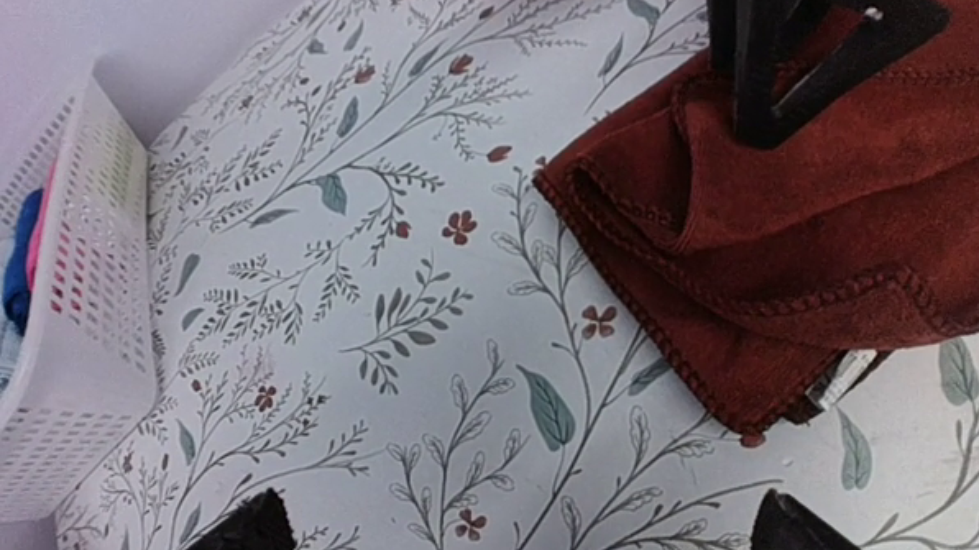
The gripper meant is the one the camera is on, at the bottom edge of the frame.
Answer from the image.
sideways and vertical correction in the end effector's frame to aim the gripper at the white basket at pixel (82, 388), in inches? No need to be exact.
Shift 9in to the left and 3in down.

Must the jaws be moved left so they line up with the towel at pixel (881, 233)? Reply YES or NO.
NO

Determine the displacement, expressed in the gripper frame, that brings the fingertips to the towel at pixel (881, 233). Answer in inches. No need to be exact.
The gripper should go 5in to the right, 1in up and 3in forward.

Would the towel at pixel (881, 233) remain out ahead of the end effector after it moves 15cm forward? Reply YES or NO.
NO

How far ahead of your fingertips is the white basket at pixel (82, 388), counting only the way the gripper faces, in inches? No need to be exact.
It's 4in.

